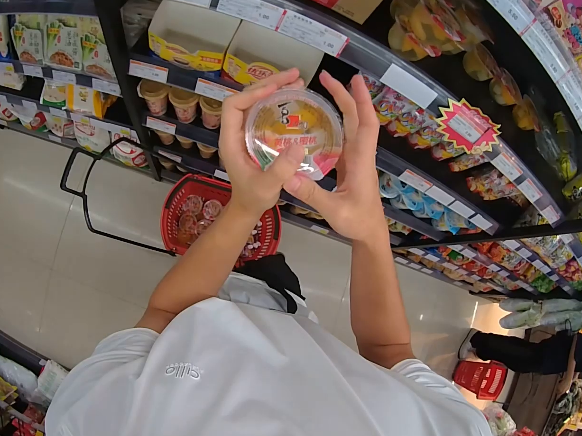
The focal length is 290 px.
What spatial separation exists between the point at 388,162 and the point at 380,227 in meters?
0.420

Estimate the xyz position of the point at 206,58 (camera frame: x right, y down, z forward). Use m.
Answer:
(-0.153, -0.302, 0.472)

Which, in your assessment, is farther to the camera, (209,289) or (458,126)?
(458,126)

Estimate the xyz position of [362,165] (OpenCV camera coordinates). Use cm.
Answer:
(6.2, -4.6, 24.6)

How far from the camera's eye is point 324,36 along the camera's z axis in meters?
0.353

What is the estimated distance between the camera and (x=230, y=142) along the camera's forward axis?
0.831ft

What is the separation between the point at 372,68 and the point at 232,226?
309 millimetres

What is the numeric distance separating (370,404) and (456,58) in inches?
24.11

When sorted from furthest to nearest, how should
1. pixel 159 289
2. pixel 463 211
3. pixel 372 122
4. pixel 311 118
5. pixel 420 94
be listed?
pixel 463 211, pixel 420 94, pixel 159 289, pixel 311 118, pixel 372 122

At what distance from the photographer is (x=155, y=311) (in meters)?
0.359

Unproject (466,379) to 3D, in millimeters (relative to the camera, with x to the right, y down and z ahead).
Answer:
(1361, 1192, 1658)

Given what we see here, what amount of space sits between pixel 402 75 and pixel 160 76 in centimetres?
46.5

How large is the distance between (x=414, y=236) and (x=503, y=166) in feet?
2.598

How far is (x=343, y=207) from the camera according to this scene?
0.256m

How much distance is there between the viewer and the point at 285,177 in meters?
0.237

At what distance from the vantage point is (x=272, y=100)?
254mm

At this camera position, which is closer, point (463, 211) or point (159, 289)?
point (159, 289)

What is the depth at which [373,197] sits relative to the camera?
0.869 ft

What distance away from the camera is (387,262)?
324 mm

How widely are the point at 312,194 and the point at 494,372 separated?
2.453 meters

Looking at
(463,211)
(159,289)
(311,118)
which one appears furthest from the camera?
(463,211)

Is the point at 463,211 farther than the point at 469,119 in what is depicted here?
Yes

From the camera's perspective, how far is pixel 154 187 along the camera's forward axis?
4.337 feet
